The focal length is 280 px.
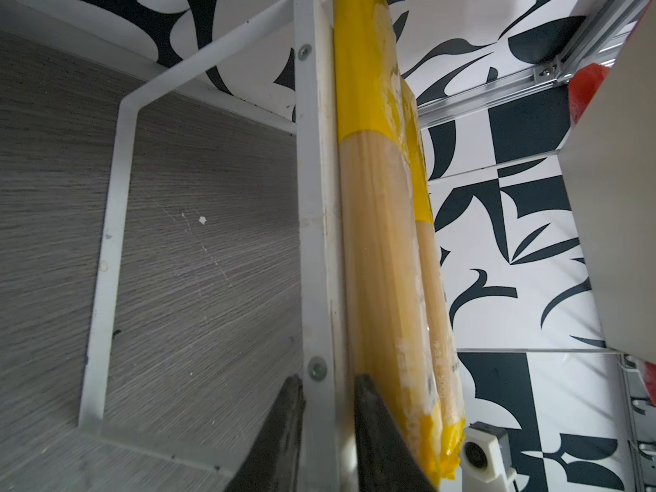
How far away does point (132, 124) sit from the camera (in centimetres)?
20.4

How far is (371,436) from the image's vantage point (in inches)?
2.68

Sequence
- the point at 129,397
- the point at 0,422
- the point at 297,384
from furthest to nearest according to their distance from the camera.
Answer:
the point at 129,397 > the point at 0,422 > the point at 297,384

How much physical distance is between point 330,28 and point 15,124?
179 mm

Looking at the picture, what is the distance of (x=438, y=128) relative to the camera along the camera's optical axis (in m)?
0.570

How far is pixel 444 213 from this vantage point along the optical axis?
1.931 feet

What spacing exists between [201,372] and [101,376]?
0.075 m

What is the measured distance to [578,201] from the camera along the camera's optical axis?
289 millimetres

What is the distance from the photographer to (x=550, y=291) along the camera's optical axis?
0.534m

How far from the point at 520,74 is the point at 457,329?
0.478 m

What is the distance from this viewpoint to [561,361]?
1.788 ft

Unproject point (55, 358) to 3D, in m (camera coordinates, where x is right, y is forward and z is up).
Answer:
(-0.151, 0.154, -0.058)

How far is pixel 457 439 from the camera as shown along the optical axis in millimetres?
116

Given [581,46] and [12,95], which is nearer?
[12,95]

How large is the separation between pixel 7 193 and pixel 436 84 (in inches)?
21.03

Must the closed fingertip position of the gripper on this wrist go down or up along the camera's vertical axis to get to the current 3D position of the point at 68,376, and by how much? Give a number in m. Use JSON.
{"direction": "down", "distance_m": 0.021}

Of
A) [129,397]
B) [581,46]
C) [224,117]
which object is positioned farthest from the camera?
[581,46]

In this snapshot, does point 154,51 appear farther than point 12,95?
Yes

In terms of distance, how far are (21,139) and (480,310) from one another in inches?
27.01

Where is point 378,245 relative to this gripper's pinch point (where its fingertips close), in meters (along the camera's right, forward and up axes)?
(0.020, 0.004, 0.048)

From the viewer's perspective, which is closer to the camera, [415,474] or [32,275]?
[415,474]

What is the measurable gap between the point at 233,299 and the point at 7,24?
225mm

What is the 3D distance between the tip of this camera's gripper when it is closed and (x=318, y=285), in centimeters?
3.5

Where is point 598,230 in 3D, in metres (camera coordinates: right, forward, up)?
(0.254, 0.259, 0.014)

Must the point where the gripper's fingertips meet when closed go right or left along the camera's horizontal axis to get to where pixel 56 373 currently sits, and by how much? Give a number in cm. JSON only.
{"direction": "left", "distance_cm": 14.9}

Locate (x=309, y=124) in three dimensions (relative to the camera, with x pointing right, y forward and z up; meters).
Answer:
(-0.007, 0.110, 0.046)

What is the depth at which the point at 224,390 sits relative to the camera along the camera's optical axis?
9.91 inches
